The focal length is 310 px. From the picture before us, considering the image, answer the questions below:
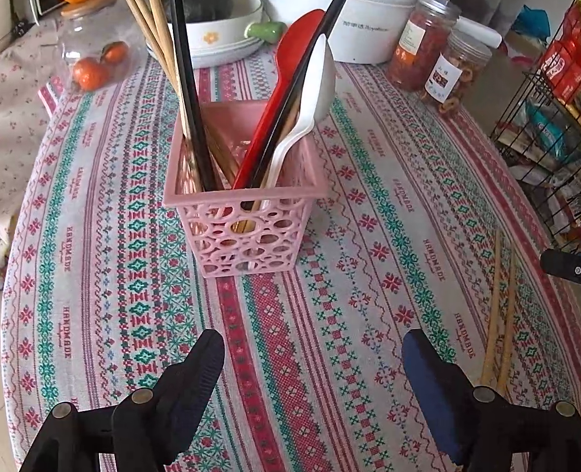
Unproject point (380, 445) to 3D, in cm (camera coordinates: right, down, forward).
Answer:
(6.1, 14.7, 17.0)

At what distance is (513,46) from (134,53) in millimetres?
2784

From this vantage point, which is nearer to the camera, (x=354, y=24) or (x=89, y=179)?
(x=89, y=179)

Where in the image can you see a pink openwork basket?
[244,237]

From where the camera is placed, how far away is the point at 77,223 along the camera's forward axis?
227 millimetres

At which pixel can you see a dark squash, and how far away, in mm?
(207, 4), 287 mm

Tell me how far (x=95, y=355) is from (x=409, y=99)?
46.5cm

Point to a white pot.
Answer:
(349,10)

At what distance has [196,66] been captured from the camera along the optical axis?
1.116 ft

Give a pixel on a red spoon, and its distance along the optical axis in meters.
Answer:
(294, 54), 0.156 meters

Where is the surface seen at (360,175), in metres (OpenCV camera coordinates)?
(0.068, -0.061, 0.292)

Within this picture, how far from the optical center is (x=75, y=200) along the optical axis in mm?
237

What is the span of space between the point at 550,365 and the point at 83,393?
1.353 ft

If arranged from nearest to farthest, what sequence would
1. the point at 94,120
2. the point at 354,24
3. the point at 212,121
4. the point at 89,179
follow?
the point at 212,121 → the point at 89,179 → the point at 94,120 → the point at 354,24

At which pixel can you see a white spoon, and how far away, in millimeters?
(318, 84), 137 millimeters

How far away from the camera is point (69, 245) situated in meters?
0.217

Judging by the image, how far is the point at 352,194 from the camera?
0.278m

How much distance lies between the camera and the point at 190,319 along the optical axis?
8.06 inches

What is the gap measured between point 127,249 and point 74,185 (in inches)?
4.14

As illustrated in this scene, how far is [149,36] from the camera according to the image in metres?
0.135

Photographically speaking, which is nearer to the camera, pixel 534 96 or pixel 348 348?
pixel 348 348

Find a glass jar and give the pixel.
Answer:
[91, 50]

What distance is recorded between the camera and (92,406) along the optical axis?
0.161 m
